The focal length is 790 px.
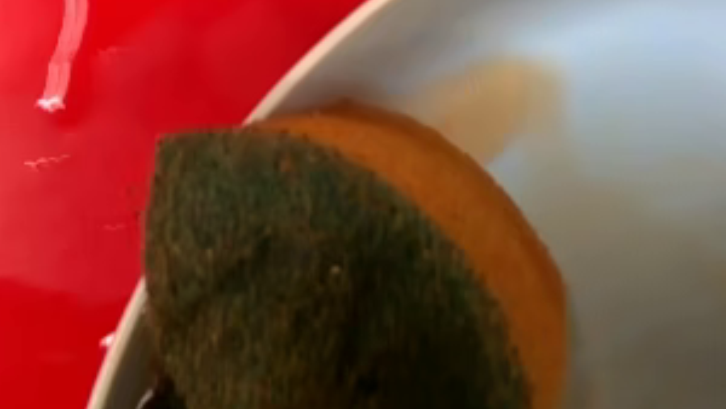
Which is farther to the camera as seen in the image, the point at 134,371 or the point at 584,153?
the point at 584,153

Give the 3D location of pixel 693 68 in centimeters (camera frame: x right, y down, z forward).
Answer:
(4.5, -1.9, 11.6)

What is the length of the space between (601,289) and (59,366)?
0.07m

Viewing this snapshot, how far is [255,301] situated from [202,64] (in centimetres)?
3.9

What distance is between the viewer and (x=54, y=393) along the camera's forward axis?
100mm

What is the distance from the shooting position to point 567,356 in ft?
0.37

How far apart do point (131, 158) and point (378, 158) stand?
3.5 cm

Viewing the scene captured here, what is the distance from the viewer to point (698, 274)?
119mm

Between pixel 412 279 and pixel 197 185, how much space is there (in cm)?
2.5

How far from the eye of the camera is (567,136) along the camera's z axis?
0.369 feet

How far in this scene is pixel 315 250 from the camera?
0.08 meters

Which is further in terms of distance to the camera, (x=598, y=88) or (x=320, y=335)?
(x=598, y=88)

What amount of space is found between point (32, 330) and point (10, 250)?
11 millimetres

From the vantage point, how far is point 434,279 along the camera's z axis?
89 mm

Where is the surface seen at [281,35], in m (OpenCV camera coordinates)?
(-0.011, -0.024, 0.108)

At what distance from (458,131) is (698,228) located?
37 millimetres

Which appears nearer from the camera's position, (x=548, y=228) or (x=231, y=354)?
(x=231, y=354)

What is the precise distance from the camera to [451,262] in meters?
0.09

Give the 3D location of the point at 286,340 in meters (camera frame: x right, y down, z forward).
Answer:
(-0.008, 0.014, 0.083)

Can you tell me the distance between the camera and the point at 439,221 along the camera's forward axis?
0.296ft

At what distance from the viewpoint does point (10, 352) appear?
0.322 feet
